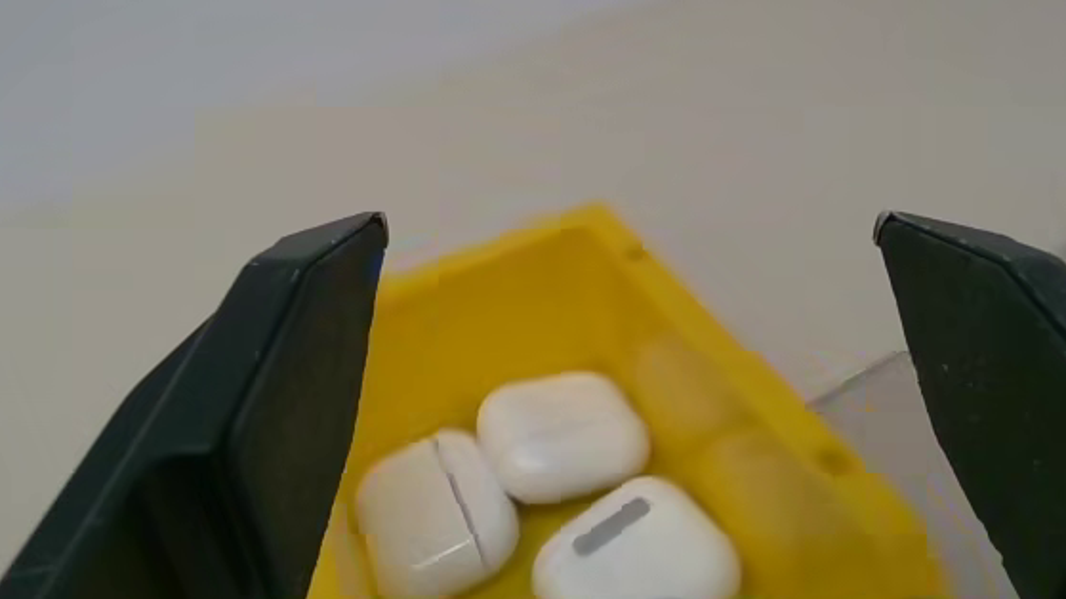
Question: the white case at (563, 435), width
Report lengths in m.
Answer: About 0.046 m.

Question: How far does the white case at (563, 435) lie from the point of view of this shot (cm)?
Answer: About 21.8 cm.

